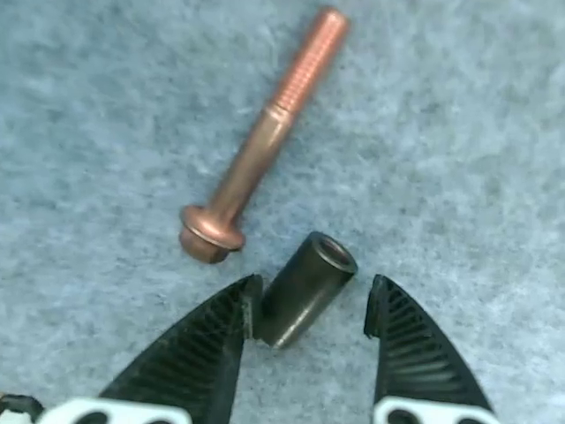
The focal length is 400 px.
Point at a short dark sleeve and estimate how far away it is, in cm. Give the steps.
Pixel: (308, 284)
Edges: (263, 340), (340, 244)
Apparent size = √((340 - 263)² + (340 - 244)²) = 123 px
Actual size ≈ 3.7 cm
Depth = focal length · actual size / apparent size = 400 · 3.7 / 123 = 12.0 cm
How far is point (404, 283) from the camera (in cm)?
12.8
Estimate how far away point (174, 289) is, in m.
0.134
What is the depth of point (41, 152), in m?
0.120
